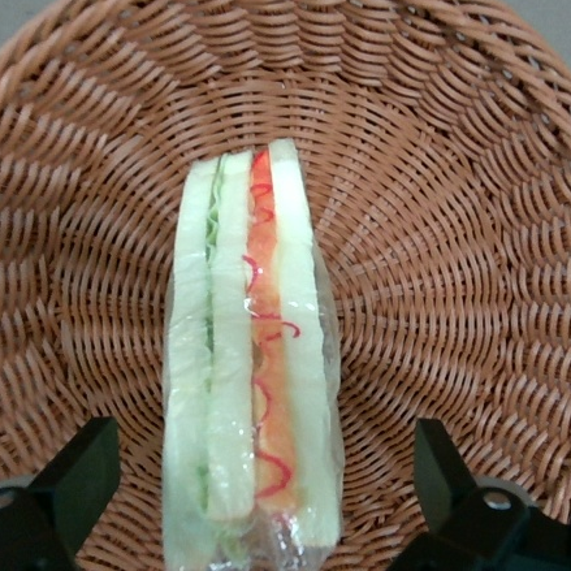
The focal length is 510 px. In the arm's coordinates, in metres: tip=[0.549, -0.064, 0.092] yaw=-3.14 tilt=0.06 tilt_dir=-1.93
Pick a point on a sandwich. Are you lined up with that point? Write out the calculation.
Sandwich: pixel (252, 350)
Going straight down, the gripper lands at: (270, 427)
Error right in the image: about -0.005 m
Error up in the image: about 0.028 m
Image right, in the arm's axes = (cos(yaw), sin(yaw)) = (cos(-3.14), sin(-3.14)) = (-1.000, -0.002)
Image up, in the arm's axes = (-sin(yaw), cos(yaw)) = (0.002, -1.000)
Move = error right * image right + error up * image up = -0.005 * (-1.000, -0.002) + 0.028 * (0.002, -1.000) = (0.005, -0.028) m
Goal = tip + move = (0.549, -0.064) + (0.005, -0.028) = (0.554, -0.092) m
Length of the move = sqrt(0.005^2 + (-0.028)^2) = 0.028 m
Lined up (within 0.02 m)? 0.028 >= 0.02, so no
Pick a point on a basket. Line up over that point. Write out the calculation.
Basket: pixel (474, 246)
Going straight down, the gripper lands at: (270, 427)
Error right in the image: about 0.092 m
Error up in the image: about 0.053 m
Image right, in the arm's axes = (cos(yaw), sin(yaw)) = (cos(-3.14), sin(-3.14)) = (-1.000, -0.002)
Image up, in the arm's axes = (-sin(yaw), cos(yaw)) = (0.002, -1.000)
Move = error right * image right + error up * image up = 0.092 * (-1.000, -0.002) + 0.053 * (0.002, -1.000) = (-0.092, -0.053) m
Goal = tip + move = (0.549, -0.064) + (-0.092, -0.053) = (0.457, -0.117) m
Length of the move = sqrt((-0.092)^2 + (-0.053)^2) = 0.106 m
Lined up before the move (within 0.02 m)? 0.106 >= 0.02, so no
